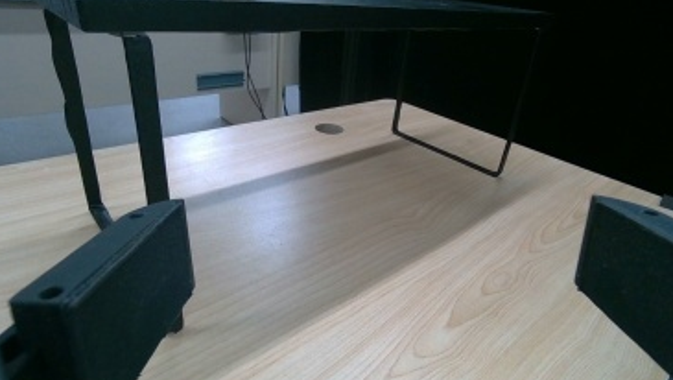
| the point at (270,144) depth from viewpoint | 66.8 cm |
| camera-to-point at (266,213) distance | 47.3 cm |
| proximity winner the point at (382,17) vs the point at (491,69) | The point at (382,17) |
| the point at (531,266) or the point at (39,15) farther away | The point at (39,15) |
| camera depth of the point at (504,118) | 124.0 cm |
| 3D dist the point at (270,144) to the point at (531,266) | 43.2 cm |
